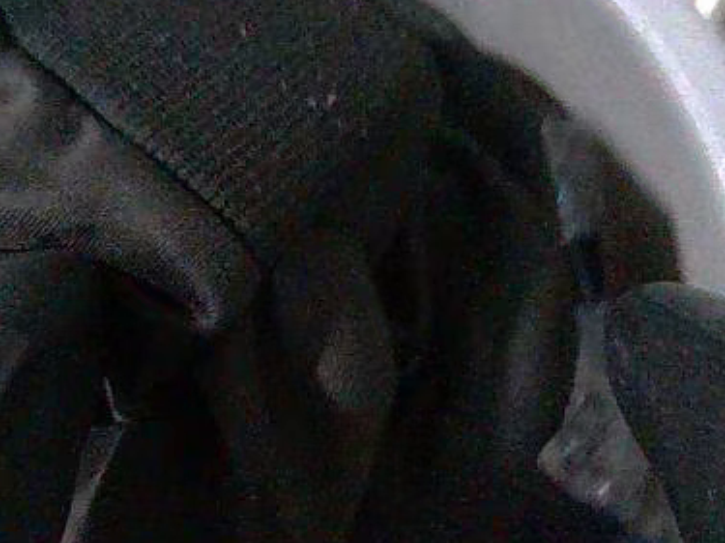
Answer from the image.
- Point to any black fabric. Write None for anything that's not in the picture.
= (190, 80)
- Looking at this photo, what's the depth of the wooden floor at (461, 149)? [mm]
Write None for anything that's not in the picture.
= None
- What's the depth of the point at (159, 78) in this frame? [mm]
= 99
